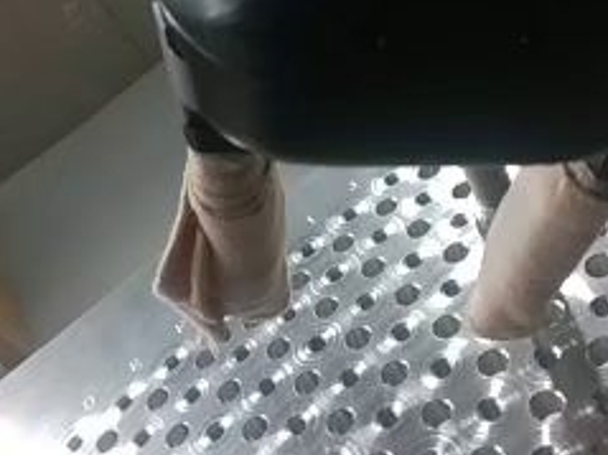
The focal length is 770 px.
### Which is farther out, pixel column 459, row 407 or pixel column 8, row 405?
Pixel column 8, row 405 is further.

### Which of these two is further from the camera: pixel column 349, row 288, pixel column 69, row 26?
pixel column 69, row 26

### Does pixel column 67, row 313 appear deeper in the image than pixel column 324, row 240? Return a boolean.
true

